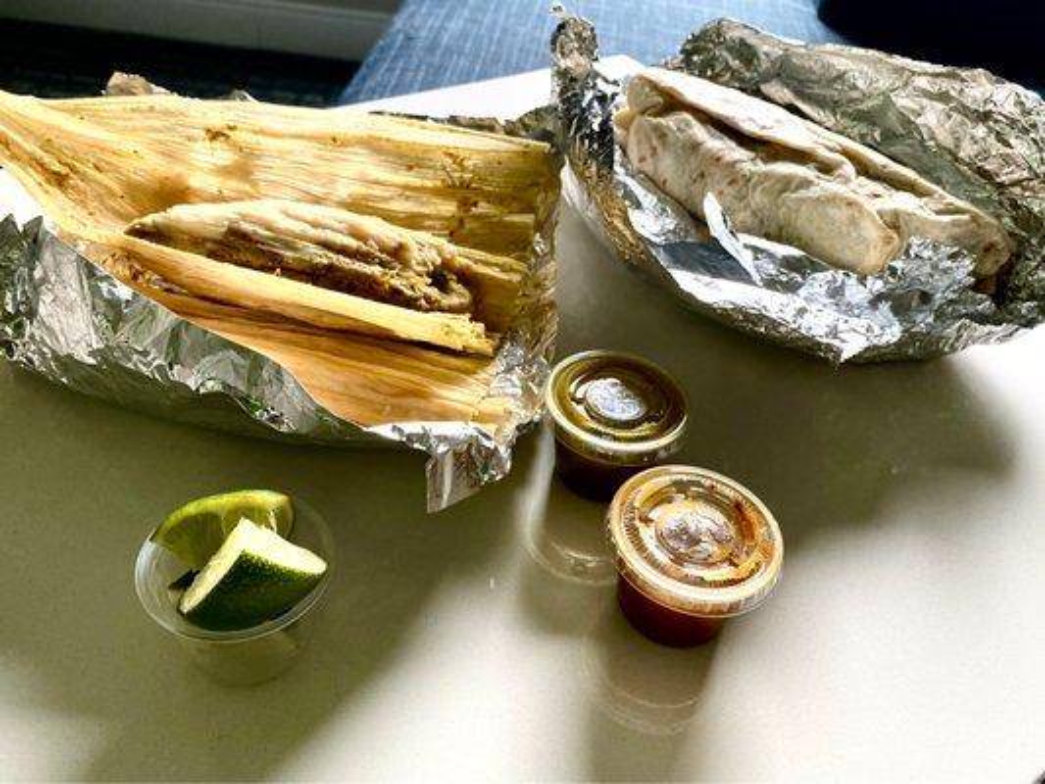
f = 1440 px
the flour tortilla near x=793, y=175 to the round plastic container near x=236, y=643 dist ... 12.8 inches
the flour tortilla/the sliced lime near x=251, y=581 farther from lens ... the flour tortilla
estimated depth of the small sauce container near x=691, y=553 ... 20.2 inches
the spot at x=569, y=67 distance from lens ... 25.7 inches
